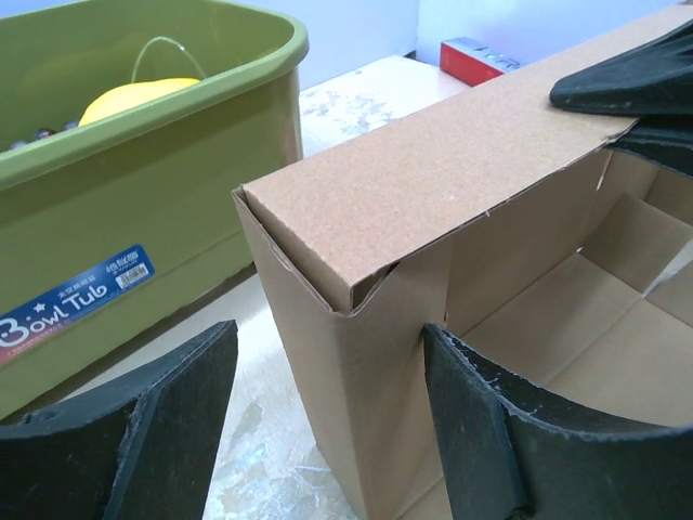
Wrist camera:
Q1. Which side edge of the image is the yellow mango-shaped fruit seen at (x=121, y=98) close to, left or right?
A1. left

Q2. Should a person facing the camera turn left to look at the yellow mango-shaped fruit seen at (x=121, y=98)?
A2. no

